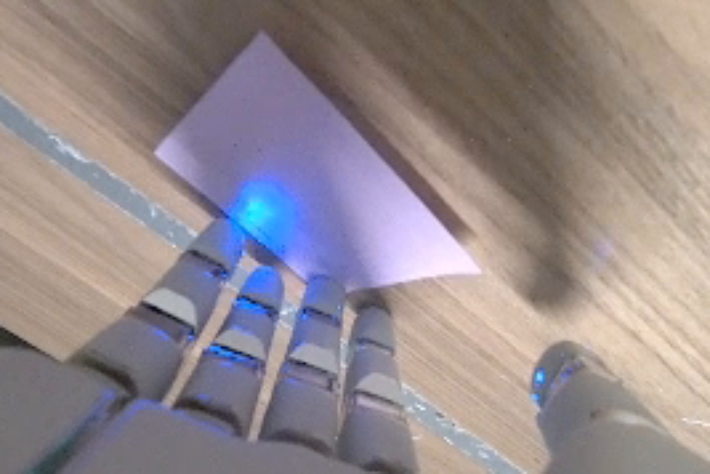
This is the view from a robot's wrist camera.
Input: how big is the note near (296,171) lengthwise
Output: 58 mm
Input: How far does the camera sit from the note near (296,171)?
Output: 126 mm
